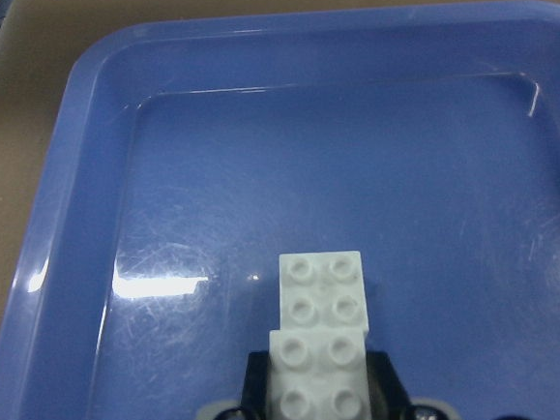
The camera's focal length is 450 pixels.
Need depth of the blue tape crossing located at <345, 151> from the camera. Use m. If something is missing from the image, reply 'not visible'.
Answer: not visible
